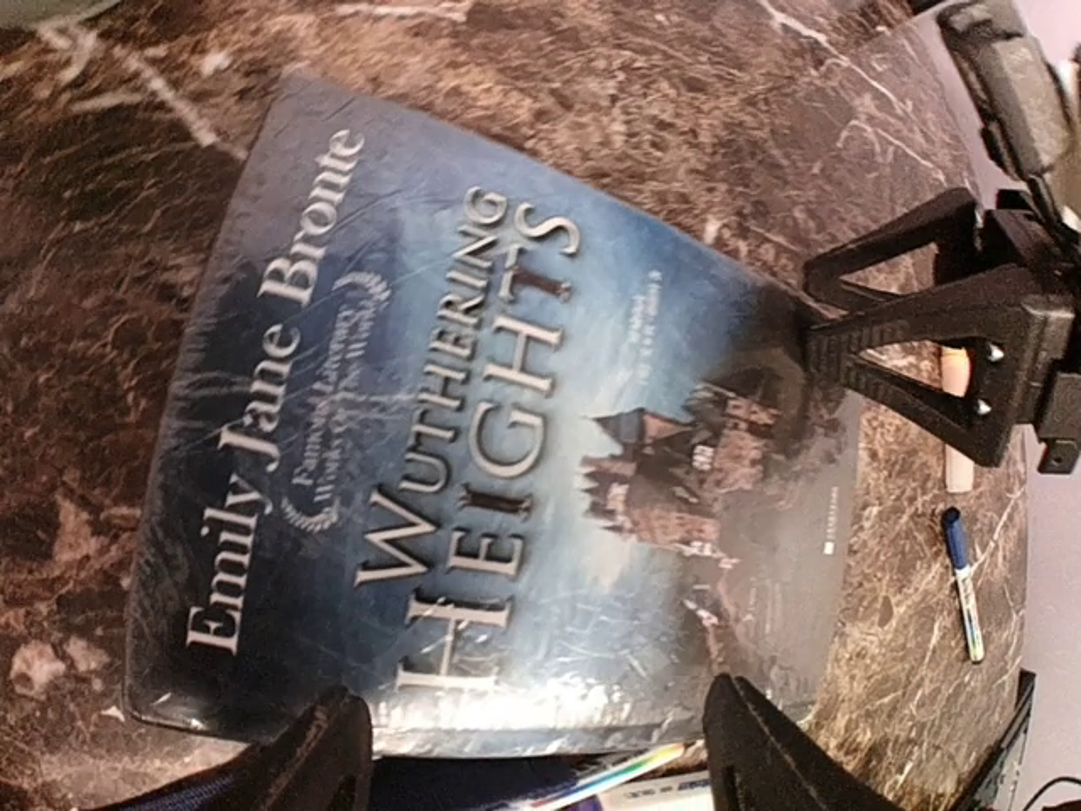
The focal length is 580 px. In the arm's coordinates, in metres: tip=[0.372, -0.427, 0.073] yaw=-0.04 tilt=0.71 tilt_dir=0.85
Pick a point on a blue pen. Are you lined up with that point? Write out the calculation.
Blue pen: at (951, 519)
Going straight down, the gripper lands at: (468, 664)
Error right in the picture ≈ 0.293 m
Error up in the picture ≈ 0.007 m
Picture right, in the arm's axes = (cos(yaw), sin(yaw)) = (cos(-0.04), sin(-0.04)) = (0.999, -0.040)
Picture up, in the arm's axes = (-sin(yaw), cos(yaw)) = (0.040, 0.999)
Move = error right × picture right + error up × picture up = 0.293 × (0.999, -0.040) + 0.007 × (0.040, 0.999) = (0.293, -0.005) m
New position = tip + move = (0.372, -0.427) + (0.293, -0.005) = (0.665, -0.432) m
Distance to move = √(0.293² + (-0.005)²) = 0.293 m
Lined up (within 0.02 m)? 0.293 ≥ 0.02, so no
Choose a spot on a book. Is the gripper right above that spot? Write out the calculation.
Book: at (504, 472)
Going straight down, the gripper lands at: (468, 664)
Error right in the picture ≈ 0.008 m
Error up in the picture ≈ 0.043 m
Picture right, in the arm's axes = (cos(yaw), sin(yaw)) = (cos(-0.04), sin(-0.04)) = (0.999, -0.040)
Picture up, in the arm's axes = (-sin(yaw), cos(yaw)) = (0.040, 0.999)
Move = error right × picture right + error up × picture up = 0.008 × (0.999, -0.040) + 0.043 × (0.040, 0.999) = (0.010, 0.043) m
New position = tip + move = (0.372, -0.427) + (0.010, 0.043) = (0.382, -0.384) m
Distance to move = √(0.010² + 0.043²) = 0.044 m
Lined up (within 0.02 m)? 0.044 ≥ 0.02, so no
